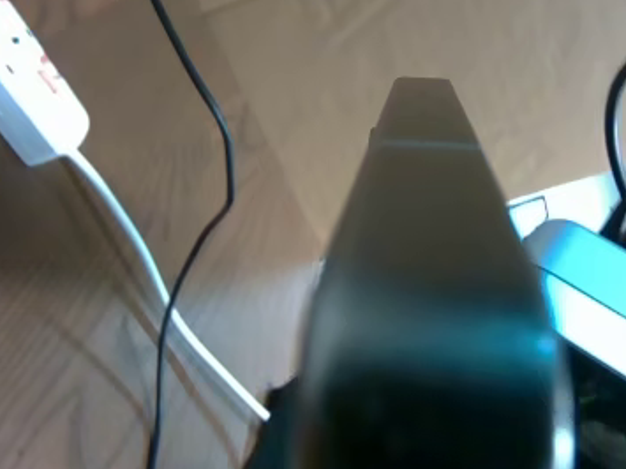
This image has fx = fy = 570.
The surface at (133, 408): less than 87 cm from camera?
yes
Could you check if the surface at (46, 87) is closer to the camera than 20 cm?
no
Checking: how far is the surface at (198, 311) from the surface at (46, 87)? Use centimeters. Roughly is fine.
I'd say 23 cm.
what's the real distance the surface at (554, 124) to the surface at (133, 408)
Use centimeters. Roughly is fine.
Roughly 64 cm.
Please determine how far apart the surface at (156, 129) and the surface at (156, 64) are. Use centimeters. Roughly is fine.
Roughly 8 cm.
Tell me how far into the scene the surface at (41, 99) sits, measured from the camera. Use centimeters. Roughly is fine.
Roughly 39 cm from the viewpoint.
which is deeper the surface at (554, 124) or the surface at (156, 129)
The surface at (554, 124).
